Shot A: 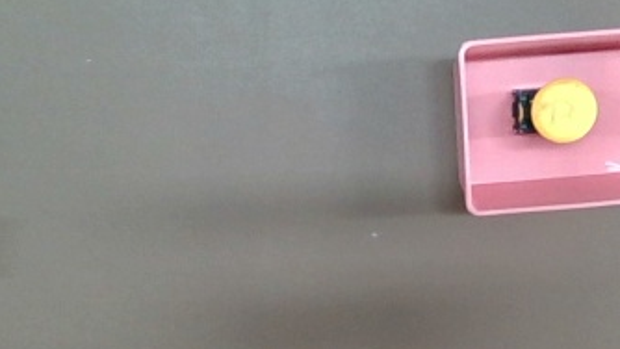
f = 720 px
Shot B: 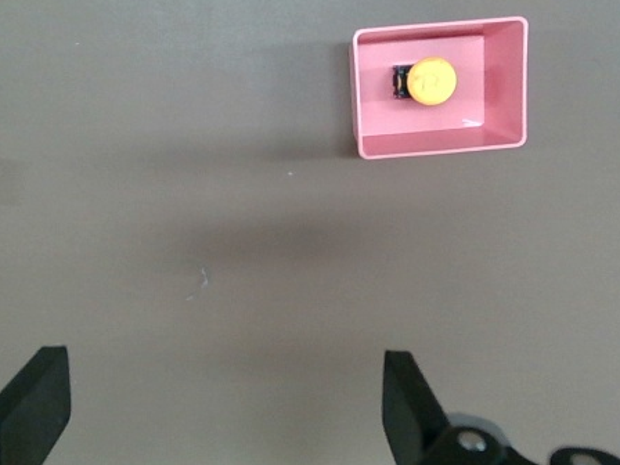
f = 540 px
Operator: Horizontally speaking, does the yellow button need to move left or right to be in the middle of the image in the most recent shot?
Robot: Left
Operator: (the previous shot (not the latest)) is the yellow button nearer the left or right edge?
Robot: Right
